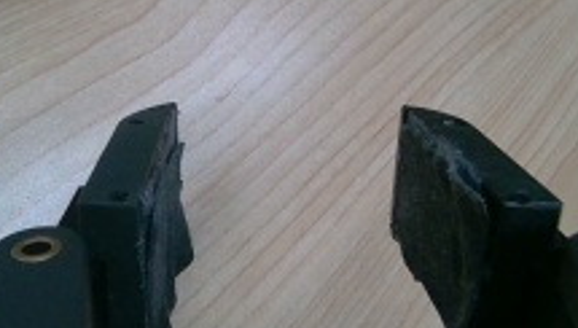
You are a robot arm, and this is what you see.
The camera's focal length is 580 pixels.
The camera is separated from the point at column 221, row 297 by 13cm.
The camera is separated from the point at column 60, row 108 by 14cm.
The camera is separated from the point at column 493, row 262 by 8cm.
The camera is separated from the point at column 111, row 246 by 7cm.
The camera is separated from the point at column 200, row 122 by 15cm.
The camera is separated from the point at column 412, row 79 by 19cm.
